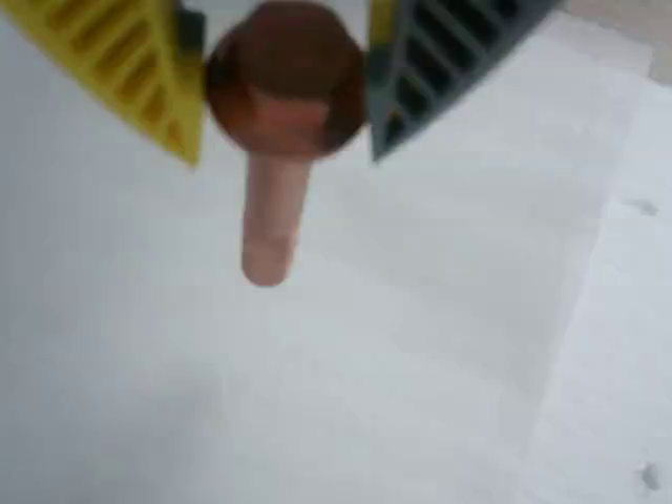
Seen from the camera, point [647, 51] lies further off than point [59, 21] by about 15.3 centimetres.
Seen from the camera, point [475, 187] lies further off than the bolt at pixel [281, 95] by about 14.1 centimetres.
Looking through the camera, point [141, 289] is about 24.1 centimetres away.
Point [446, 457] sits 26.0 centimetres from the camera.
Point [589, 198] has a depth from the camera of 23.5 centimetres.
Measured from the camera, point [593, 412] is 25.7 centimetres away.
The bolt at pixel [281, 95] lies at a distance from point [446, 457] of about 23.3 centimetres.
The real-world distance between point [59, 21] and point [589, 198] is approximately 23.6 centimetres.
